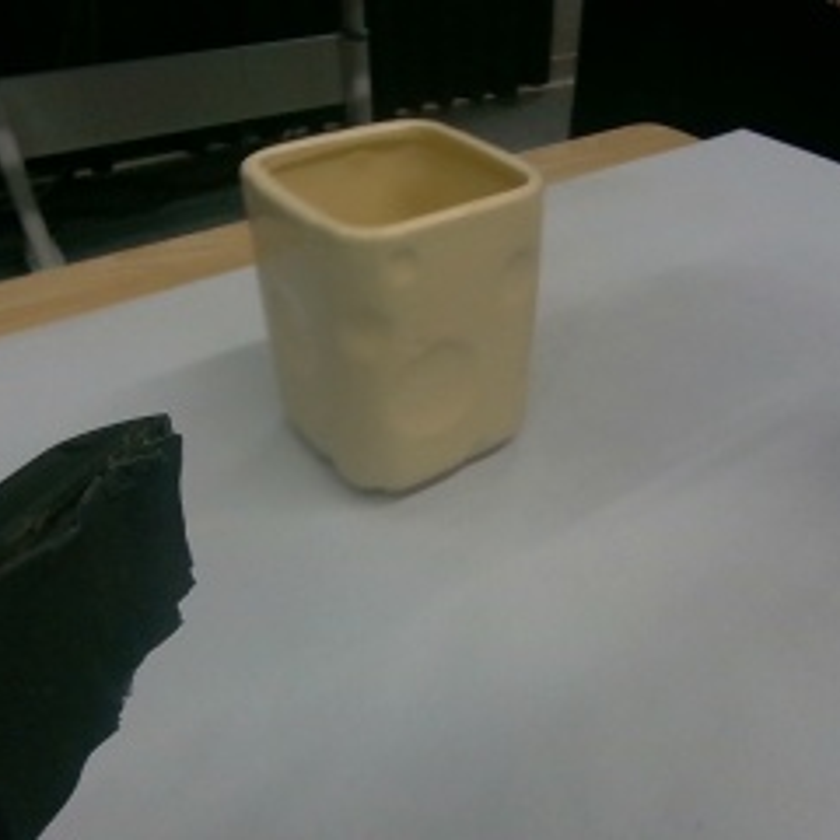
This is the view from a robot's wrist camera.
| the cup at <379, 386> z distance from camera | 0.250 metres |
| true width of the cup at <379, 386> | 0.098 metres |
